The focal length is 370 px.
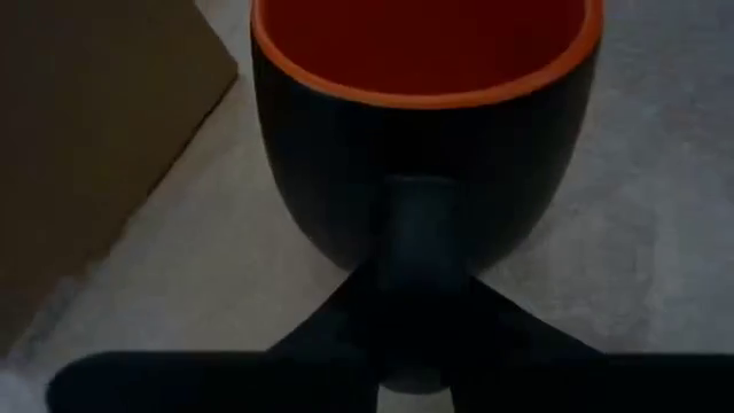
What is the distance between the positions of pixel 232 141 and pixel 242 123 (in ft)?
0.06

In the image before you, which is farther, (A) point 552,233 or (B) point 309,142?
(A) point 552,233

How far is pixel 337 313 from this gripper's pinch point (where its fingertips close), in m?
0.04

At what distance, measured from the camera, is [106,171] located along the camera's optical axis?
233mm

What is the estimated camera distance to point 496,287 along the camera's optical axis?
0.533 feet

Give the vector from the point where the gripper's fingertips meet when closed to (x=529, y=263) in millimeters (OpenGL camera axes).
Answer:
(60, -4, -54)

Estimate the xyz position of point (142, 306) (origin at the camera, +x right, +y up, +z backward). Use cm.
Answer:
(-13.5, -5.8, -21.9)

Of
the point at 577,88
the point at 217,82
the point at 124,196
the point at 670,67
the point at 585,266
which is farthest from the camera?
the point at 217,82

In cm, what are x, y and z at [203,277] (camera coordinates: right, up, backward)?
(-9.8, -3.9, -21.8)

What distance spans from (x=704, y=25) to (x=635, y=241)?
143mm

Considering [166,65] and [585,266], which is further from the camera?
[166,65]

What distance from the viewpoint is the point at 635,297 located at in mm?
144

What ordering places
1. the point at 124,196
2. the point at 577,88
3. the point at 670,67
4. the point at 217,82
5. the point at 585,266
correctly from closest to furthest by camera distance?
the point at 577,88 → the point at 585,266 → the point at 670,67 → the point at 124,196 → the point at 217,82

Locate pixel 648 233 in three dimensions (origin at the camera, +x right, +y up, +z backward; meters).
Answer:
(0.117, -0.010, -0.155)

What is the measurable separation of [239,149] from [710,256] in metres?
0.27

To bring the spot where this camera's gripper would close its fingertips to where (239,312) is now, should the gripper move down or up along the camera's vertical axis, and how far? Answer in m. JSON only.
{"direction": "down", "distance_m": 0.035}

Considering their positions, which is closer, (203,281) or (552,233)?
(552,233)

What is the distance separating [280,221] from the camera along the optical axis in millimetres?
222

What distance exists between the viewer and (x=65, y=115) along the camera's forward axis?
0.21 metres

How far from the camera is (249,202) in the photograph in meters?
0.24

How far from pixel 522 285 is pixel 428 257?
115mm

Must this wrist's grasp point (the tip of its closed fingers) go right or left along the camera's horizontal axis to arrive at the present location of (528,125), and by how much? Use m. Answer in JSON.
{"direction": "right", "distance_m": 0.021}

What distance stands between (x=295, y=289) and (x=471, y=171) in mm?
142

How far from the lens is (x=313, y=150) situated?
0.08 meters

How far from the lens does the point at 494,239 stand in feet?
0.30

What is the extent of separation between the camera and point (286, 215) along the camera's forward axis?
223mm

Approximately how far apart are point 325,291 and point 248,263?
0.05 metres
